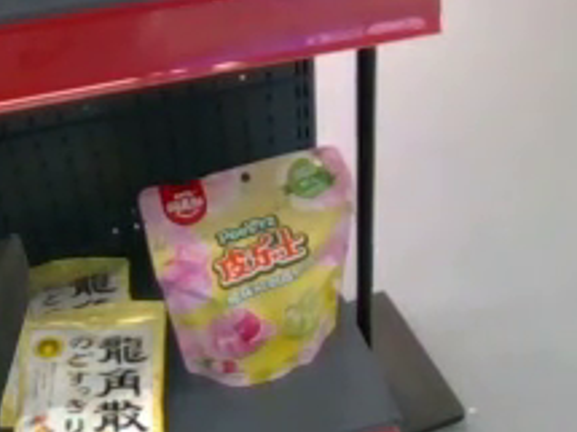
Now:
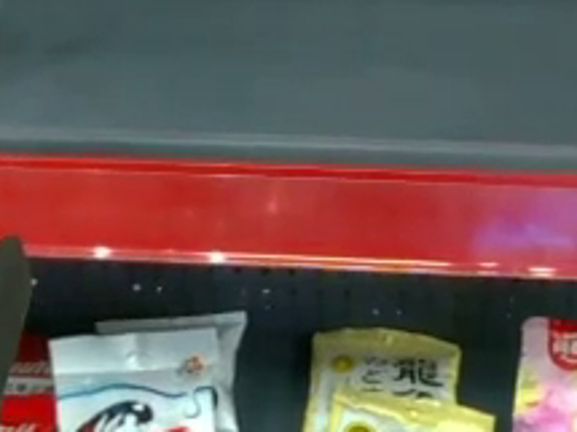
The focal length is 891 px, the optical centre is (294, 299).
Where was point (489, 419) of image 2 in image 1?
[159, 303]
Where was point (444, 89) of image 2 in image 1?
out of view
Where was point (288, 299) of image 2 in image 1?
out of view
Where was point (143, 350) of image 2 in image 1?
out of view
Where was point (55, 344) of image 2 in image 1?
out of view
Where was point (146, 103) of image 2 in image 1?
out of view
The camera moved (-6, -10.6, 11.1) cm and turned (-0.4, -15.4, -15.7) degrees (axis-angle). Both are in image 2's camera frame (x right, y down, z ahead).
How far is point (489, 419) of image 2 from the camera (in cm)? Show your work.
In image 1: (159, 303)
Lens distortion: small
Without the rotation = (159, 303) rotated by (0.4, 15.4, 15.7) degrees = (402, 293)
Parallax in y = 293 − 419 = -126 px
Pixels from centre = 293 − 299 = -6 px
Depth = (focal length × move down − pixels from centre × move ahead) / parallax = (891 × (-10.6) − (-6) × 11.1) / (-126) = (-9444.6 − (-66.6)) / (-126) = -9378 / (-126) = 74.4 cm
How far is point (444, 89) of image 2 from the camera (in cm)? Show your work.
In image 1: out of view, so can't triangulate
Depth ≈ 37.6 cm
